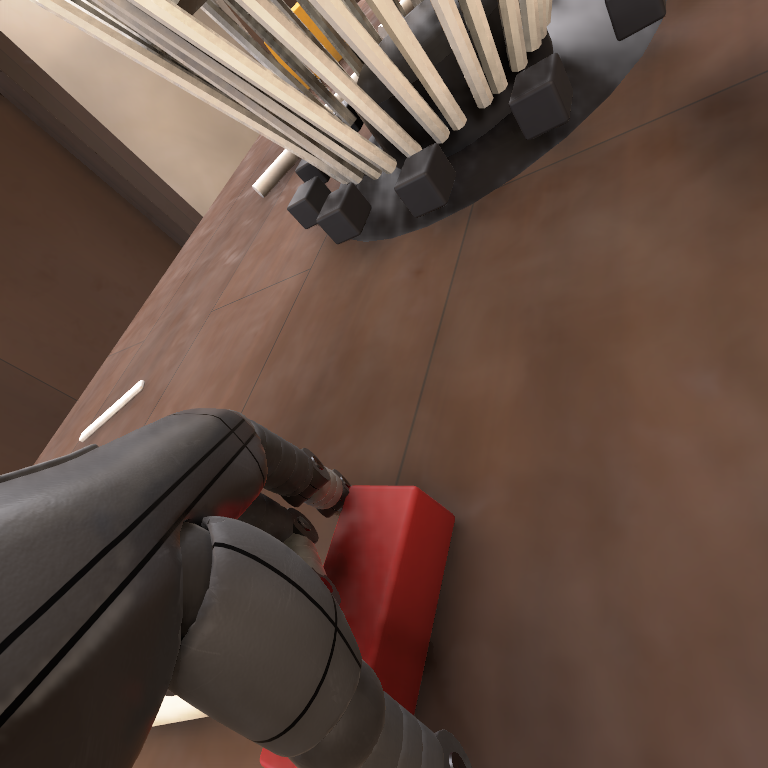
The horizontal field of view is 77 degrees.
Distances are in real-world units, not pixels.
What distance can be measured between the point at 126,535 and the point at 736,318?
16.3cm

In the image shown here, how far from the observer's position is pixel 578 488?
14.3 centimetres

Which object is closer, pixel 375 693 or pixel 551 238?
pixel 375 693

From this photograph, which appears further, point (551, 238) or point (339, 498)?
point (551, 238)

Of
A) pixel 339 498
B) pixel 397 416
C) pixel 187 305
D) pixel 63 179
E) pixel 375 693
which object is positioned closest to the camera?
pixel 375 693

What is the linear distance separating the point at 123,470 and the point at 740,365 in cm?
15.2

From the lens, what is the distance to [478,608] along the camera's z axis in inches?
5.57

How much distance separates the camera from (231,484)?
0.091m

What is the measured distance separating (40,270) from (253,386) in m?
1.099

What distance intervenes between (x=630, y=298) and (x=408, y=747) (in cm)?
15.1

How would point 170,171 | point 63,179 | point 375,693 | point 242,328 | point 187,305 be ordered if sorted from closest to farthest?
1. point 375,693
2. point 242,328
3. point 187,305
4. point 63,179
5. point 170,171

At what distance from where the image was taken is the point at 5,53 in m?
1.058

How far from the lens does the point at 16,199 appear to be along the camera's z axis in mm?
1097

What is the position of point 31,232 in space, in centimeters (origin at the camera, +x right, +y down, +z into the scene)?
(-80.6, -34.6, 111.0)

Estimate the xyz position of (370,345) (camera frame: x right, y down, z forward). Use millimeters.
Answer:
(-7, -20, 255)

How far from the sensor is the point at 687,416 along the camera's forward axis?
5.34 inches

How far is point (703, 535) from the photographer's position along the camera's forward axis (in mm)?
118

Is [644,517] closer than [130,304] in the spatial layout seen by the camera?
Yes

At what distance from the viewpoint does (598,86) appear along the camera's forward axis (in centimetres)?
25.5

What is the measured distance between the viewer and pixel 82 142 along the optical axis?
3.800 feet

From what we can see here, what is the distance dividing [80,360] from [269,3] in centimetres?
115.7

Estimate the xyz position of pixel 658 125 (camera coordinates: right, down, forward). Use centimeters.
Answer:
(12.0, -11.3, 21.3)
